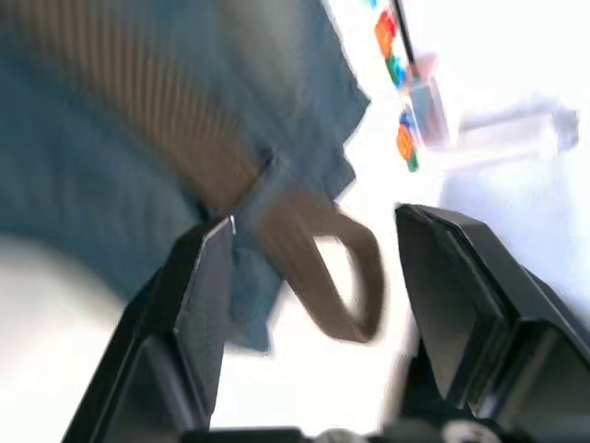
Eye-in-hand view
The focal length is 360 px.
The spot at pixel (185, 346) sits 63 mm from the camera.
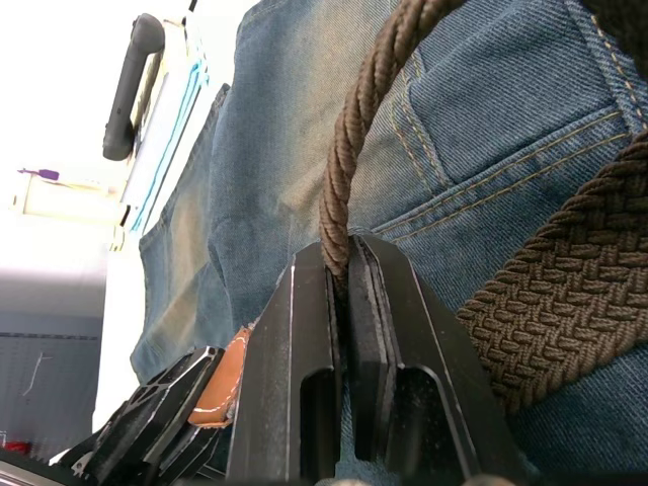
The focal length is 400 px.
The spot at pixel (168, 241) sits 469 mm from the camera.
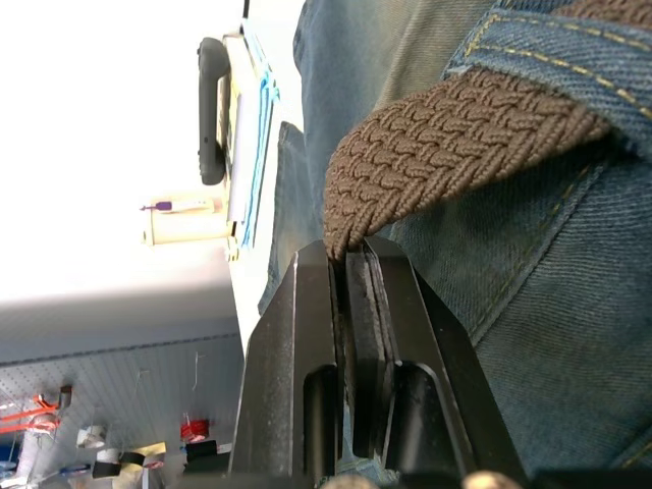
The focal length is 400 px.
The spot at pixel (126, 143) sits 726 mm from the camera.
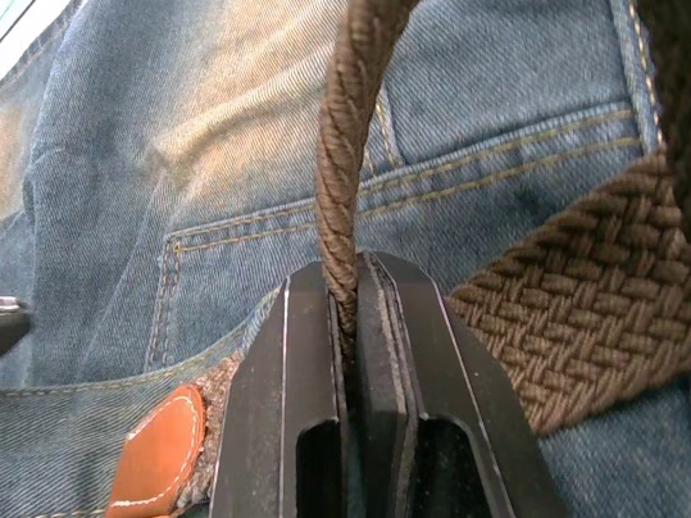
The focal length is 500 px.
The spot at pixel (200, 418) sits 116 mm from the camera.
